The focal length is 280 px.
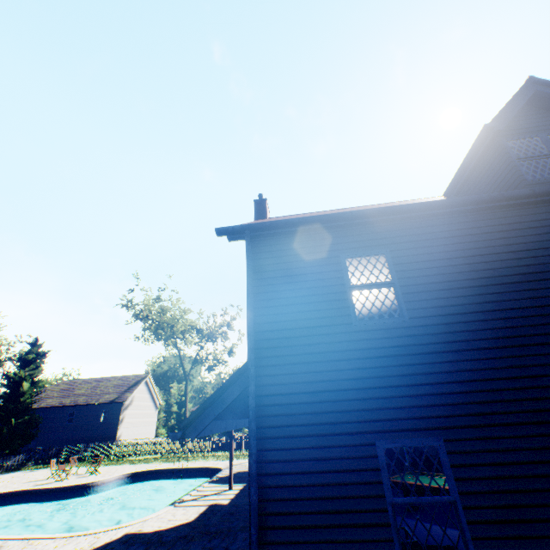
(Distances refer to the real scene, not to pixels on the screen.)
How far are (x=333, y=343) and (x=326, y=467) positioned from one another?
1968 millimetres

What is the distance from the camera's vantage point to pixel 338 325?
5.34 meters

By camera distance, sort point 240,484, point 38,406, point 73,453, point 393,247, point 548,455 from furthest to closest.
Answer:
point 38,406
point 73,453
point 240,484
point 393,247
point 548,455

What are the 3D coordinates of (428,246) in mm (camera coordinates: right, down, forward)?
(3258, -611, 5840)

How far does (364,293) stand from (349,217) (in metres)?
4.63

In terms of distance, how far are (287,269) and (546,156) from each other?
704cm

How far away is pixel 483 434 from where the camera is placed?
4.30m

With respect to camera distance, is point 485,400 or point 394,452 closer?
point 485,400

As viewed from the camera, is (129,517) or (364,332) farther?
(129,517)

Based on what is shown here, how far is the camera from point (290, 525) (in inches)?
162

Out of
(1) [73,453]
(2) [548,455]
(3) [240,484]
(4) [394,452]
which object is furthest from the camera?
(1) [73,453]

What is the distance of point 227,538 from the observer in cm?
775

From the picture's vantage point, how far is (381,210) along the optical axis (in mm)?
5879

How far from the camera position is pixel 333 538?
3.99 m

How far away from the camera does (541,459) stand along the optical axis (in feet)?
13.4

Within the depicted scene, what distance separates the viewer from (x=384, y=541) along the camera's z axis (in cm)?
390

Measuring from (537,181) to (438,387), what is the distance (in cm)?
558

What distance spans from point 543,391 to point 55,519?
23.1m

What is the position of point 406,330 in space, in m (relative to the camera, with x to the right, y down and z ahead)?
(2.45, 1.04, 5.14)

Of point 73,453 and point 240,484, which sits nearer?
point 240,484

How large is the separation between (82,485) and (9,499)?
3558mm

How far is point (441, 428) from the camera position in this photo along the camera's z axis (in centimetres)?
440

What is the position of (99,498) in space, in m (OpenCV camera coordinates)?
(-10.76, 13.71, 16.84)
